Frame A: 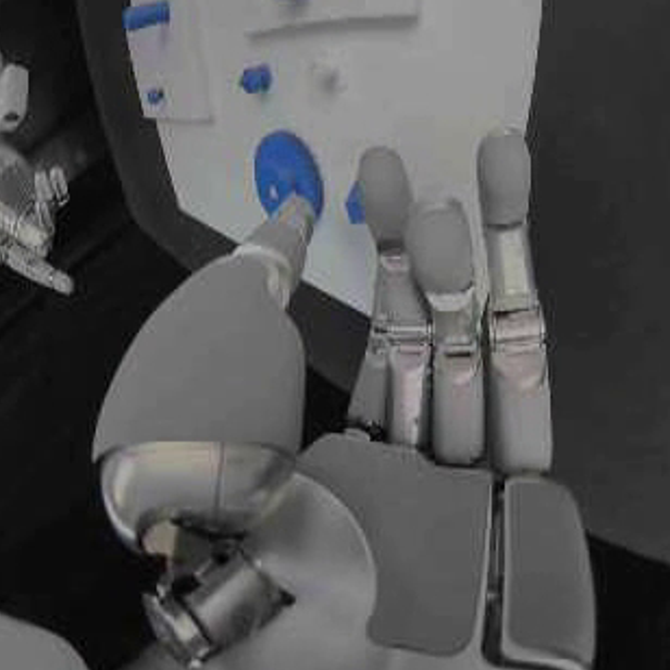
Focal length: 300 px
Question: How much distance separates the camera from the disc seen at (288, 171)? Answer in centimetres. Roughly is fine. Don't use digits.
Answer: Seventeen centimetres.

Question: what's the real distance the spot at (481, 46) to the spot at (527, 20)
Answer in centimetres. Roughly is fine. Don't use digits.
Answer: Two centimetres.

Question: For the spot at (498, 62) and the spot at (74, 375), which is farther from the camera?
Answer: The spot at (74, 375).

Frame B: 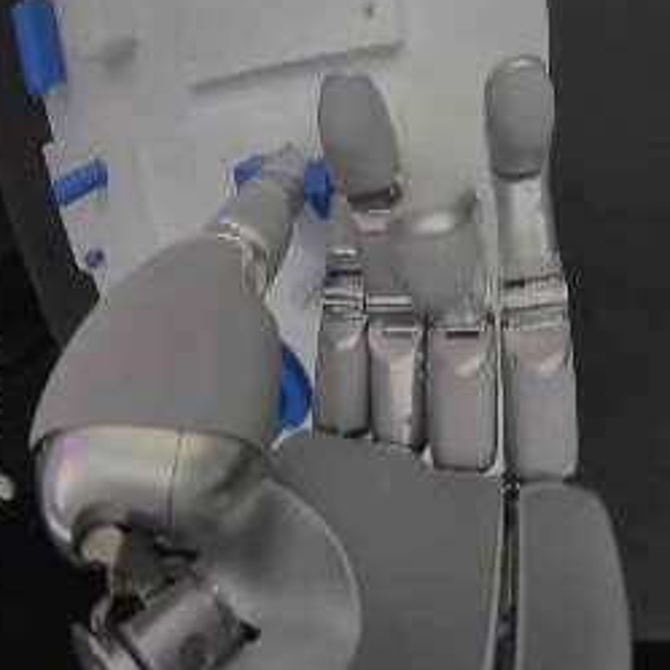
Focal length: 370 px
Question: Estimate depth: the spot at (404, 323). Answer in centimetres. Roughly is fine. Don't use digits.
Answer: Ten centimetres.

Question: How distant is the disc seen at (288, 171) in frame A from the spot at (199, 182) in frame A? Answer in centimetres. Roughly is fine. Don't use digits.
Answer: Seventeen centimetres.

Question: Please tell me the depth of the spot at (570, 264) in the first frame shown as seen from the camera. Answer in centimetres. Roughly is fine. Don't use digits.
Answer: Eleven centimetres.

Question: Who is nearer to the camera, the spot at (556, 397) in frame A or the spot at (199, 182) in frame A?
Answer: The spot at (556, 397) in frame A.

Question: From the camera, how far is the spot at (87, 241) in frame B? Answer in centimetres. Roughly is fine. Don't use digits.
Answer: Twenty-six centimetres.

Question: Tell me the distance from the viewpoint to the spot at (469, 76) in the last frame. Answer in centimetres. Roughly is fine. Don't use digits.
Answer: Ten centimetres.

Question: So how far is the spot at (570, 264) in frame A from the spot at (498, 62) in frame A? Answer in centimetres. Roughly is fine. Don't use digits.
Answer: Eight centimetres.

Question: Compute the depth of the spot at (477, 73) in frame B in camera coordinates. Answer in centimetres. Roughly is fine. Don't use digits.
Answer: Ten centimetres.

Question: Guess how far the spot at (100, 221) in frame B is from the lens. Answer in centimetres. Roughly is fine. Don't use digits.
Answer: Twenty-three centimetres.

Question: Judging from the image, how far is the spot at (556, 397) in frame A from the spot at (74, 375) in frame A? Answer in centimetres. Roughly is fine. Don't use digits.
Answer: One hundred twenty centimetres.

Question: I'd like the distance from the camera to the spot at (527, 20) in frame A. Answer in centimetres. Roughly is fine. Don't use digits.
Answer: Seven centimetres.

